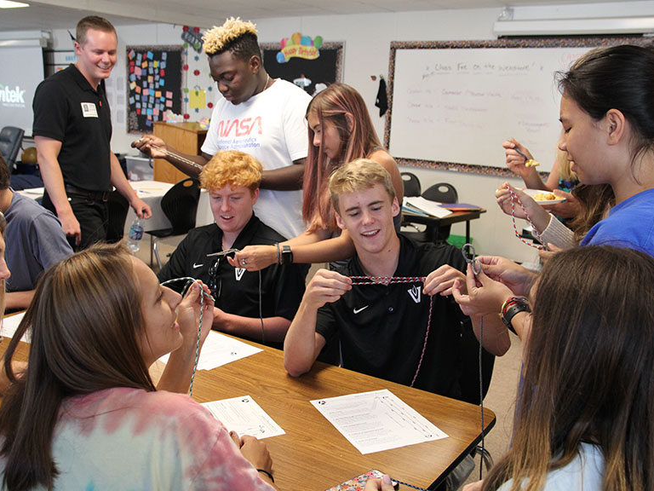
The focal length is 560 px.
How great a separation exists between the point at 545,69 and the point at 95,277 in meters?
5.53

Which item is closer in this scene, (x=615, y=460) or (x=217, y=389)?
(x=615, y=460)

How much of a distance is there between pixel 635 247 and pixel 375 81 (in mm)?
5957

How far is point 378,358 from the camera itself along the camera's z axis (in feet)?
6.44

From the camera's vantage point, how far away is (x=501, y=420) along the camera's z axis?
3.22 metres

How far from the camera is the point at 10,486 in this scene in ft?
3.18

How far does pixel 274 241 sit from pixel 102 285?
147cm

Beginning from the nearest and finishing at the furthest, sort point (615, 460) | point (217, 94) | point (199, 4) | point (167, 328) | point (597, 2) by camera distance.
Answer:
point (615, 460) → point (167, 328) → point (597, 2) → point (199, 4) → point (217, 94)

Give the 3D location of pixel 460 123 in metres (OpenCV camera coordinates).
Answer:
(1.47, -1.35, 6.19)

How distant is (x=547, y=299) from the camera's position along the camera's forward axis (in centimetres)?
94

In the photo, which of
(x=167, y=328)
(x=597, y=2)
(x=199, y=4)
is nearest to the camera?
(x=167, y=328)

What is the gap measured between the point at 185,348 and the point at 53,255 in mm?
1207

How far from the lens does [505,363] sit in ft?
13.0

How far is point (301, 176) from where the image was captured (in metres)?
2.73

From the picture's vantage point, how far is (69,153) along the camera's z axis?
3.07 m

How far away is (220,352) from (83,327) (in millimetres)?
943

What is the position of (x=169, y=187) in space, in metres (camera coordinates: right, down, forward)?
(-1.60, -0.59, 5.67)

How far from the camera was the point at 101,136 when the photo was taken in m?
3.18

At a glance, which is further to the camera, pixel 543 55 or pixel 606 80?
pixel 543 55

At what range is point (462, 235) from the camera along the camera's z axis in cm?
638

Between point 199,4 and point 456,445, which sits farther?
point 199,4

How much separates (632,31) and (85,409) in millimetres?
5622

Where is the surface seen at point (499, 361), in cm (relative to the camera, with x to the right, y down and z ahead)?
(123, 83, 399)
